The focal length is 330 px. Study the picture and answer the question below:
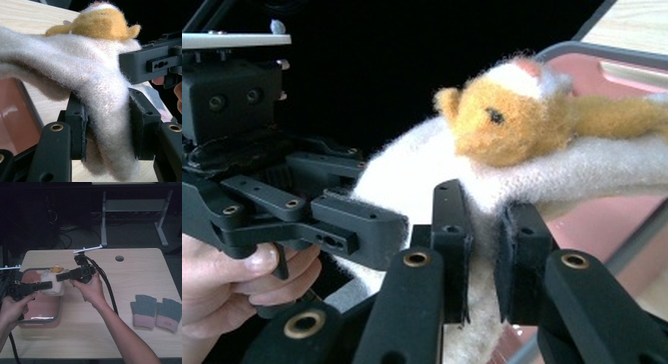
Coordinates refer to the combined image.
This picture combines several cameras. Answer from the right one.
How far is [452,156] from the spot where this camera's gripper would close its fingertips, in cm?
1.6

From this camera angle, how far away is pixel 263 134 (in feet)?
0.619

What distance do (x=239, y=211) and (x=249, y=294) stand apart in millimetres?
90

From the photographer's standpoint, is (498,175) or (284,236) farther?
(284,236)

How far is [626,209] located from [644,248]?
0.273 feet

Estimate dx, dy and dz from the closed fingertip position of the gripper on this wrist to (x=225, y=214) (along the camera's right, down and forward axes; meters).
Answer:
(-0.090, 0.006, 0.017)

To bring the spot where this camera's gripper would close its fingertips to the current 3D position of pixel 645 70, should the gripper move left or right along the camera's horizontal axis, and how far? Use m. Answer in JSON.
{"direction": "right", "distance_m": 0.151}

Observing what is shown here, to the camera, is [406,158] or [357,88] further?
[357,88]

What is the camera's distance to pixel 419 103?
878mm

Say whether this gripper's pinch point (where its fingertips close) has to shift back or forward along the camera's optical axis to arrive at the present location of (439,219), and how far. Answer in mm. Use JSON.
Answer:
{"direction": "back", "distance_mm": 32}

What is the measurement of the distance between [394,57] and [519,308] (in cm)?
81.8

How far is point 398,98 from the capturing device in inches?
33.71

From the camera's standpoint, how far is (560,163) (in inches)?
3.79

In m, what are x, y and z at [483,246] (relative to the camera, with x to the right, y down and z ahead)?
(0.017, 0.019, 0.095)

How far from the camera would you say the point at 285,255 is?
17.3 cm

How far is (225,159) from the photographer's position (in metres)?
0.163

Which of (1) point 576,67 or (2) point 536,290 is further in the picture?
(1) point 576,67

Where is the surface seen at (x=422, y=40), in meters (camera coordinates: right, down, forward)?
(-0.004, -0.352, 0.818)

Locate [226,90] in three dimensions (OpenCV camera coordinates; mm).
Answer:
(-96, -45, 165)

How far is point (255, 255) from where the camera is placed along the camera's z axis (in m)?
0.150

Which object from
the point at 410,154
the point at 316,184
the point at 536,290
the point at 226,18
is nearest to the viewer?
the point at 536,290

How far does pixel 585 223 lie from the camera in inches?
11.16

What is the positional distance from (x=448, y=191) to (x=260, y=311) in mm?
172

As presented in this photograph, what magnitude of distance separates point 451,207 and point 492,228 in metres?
0.017

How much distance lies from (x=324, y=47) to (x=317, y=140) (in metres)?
0.667

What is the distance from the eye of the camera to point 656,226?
179 millimetres

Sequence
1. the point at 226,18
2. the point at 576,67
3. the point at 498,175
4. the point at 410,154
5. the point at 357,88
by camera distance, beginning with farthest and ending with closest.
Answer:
the point at 357,88, the point at 226,18, the point at 576,67, the point at 410,154, the point at 498,175
